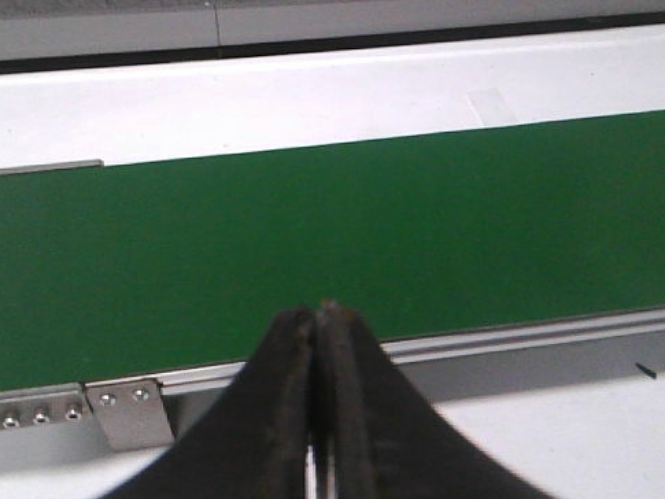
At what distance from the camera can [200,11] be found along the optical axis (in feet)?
1.866

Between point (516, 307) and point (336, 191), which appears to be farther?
point (336, 191)

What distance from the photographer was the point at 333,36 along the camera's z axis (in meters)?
0.608

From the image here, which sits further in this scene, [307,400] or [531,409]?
[531,409]

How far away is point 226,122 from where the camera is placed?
0.548 meters

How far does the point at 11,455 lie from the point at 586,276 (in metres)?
0.325

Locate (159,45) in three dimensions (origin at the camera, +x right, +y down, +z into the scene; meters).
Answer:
(-0.156, -0.183, 0.592)

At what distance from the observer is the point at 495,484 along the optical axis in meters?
0.070

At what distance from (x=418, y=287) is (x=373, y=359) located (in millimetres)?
268

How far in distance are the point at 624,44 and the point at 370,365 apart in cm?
63.1

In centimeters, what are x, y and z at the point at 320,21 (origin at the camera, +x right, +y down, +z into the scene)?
(-1.1, -20.6, 59.3)

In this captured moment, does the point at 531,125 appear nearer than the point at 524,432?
No

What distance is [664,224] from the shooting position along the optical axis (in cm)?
39.5

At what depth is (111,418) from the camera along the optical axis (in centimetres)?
34.3

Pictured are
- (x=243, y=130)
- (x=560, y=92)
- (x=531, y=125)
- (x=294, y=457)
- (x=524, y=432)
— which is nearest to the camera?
(x=294, y=457)

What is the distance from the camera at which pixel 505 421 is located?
393 mm

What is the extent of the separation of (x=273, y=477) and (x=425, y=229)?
32.6 centimetres

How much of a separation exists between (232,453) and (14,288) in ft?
1.059

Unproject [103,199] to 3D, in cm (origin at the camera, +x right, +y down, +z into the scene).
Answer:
(-13.7, -3.0, 39.8)

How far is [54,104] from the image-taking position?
21.89 inches

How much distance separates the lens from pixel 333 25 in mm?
599

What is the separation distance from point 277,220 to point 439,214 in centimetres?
9.5

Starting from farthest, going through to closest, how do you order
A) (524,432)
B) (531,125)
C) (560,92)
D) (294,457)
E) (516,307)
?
(560,92)
(531,125)
(524,432)
(516,307)
(294,457)
